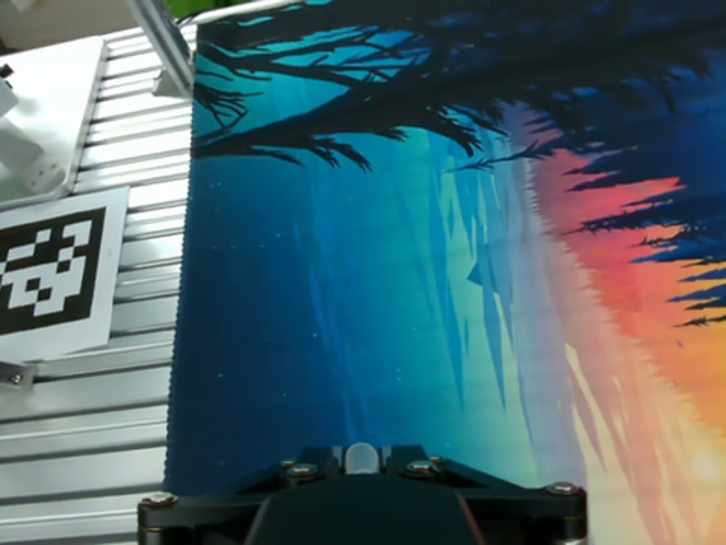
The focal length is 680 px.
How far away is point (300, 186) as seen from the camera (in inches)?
29.53

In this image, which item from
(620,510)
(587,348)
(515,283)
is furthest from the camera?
(515,283)

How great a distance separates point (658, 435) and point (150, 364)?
0.46 m

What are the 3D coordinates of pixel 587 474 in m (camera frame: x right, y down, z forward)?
(0.173, 0.155, 0.524)

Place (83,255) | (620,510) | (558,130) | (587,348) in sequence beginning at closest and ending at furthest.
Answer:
1. (620,510)
2. (587,348)
3. (558,130)
4. (83,255)

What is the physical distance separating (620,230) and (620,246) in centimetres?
1.7

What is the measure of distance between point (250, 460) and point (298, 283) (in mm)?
180

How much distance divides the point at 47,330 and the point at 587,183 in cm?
57.1

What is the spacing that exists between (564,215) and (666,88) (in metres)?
0.19

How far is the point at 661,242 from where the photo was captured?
0.62m

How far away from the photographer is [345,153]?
76.2cm

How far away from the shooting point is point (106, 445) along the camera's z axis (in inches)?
24.83

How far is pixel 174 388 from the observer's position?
647mm

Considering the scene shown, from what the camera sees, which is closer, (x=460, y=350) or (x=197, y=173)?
(x=460, y=350)

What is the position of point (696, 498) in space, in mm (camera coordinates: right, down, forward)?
(244, 165, 498)

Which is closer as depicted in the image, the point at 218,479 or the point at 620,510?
the point at 620,510

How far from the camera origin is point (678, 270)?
0.60 m

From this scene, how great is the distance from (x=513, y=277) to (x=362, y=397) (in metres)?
0.18

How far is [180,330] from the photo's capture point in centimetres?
68.1

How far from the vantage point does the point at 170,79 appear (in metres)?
0.89

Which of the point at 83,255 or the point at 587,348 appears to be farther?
the point at 83,255

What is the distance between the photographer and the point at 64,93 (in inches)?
36.22

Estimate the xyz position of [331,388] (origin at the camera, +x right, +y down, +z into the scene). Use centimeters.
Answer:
(-2.8, 10.4, 61.1)
